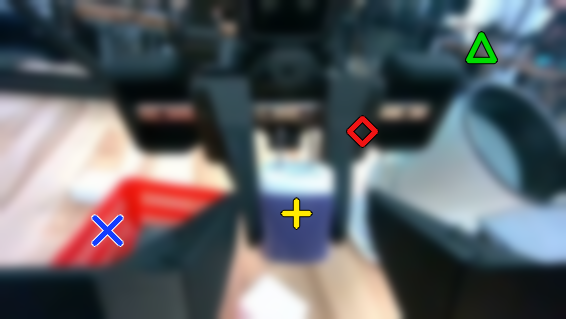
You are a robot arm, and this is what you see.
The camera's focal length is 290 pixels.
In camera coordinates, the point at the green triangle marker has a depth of 296 cm.
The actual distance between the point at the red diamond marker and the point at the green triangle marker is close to 364 cm.
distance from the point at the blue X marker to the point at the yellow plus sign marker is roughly 21 cm
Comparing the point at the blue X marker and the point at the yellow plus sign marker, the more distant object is the point at the blue X marker.
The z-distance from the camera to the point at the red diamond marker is 16 cm.
